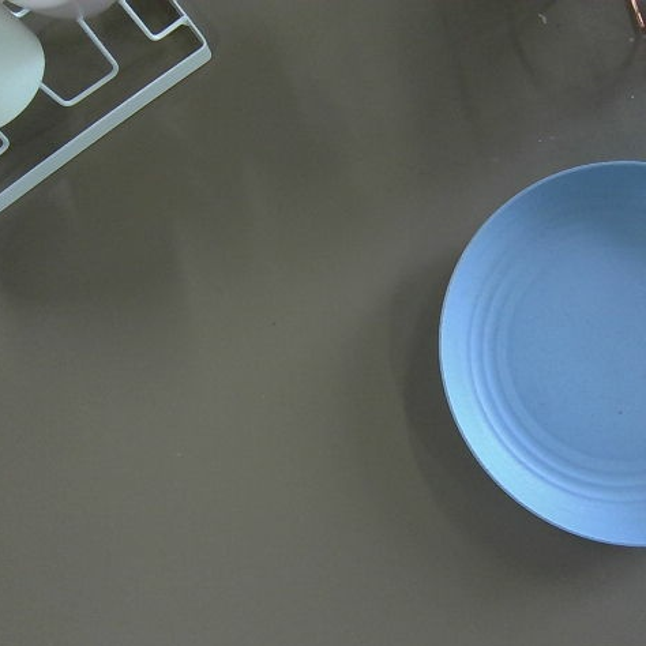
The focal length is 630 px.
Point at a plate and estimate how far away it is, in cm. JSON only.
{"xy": [618, 346], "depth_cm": 39.4}
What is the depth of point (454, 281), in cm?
38.0
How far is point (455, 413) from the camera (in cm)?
37.0
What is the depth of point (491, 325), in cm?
39.3
